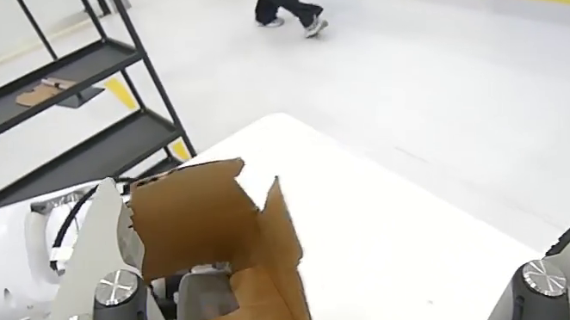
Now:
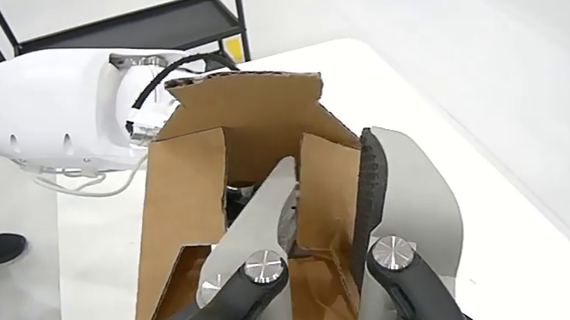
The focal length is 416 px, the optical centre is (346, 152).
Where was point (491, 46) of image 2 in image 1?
[417, 76]
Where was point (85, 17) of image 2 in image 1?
[31, 164]
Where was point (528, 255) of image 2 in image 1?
[470, 254]
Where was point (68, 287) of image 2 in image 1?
out of view
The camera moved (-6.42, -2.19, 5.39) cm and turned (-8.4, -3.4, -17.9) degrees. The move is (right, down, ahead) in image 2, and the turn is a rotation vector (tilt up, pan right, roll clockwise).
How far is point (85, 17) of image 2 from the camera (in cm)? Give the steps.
In image 1: (31, 164)
Lens distortion: small
Without the rotation = (31, 164) rotated by (8.4, 3.4, 17.9) degrees = (82, 12)
Disparity in y = 12 - 17 = -5 px, too small to triangulate
Depth: about 206.5 cm
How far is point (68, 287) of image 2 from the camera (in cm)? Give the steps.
In image 1: out of view, so can't triangulate
Depth: about 48.2 cm
